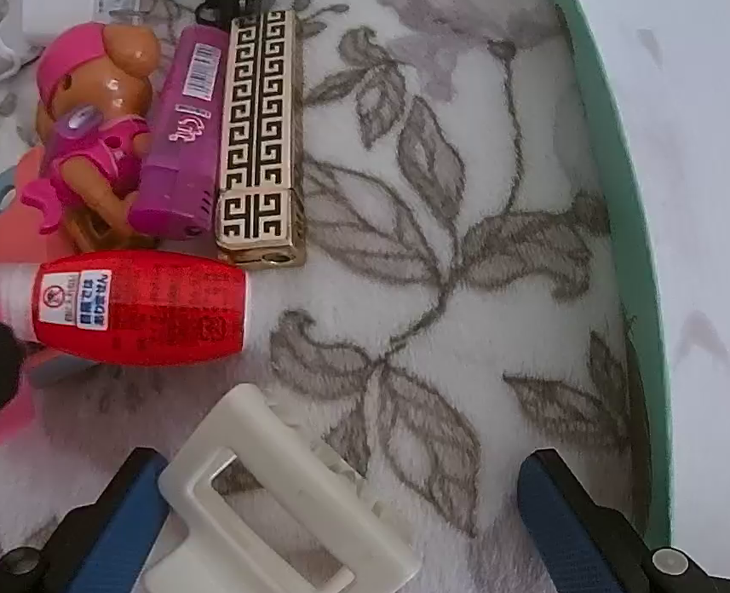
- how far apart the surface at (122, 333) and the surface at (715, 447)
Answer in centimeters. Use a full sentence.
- The surface at (122, 333) and the surface at (715, 447) are 15.0 cm apart.
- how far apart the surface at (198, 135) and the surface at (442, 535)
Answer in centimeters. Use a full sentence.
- The surface at (198, 135) and the surface at (442, 535) are 11.8 cm apart.
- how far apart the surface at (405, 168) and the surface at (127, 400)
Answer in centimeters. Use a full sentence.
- The surface at (405, 168) and the surface at (127, 400) are 10.1 cm apart.
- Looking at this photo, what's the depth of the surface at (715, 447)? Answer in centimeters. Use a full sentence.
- The surface at (715, 447) appears at a camera distance of 11.0 cm.
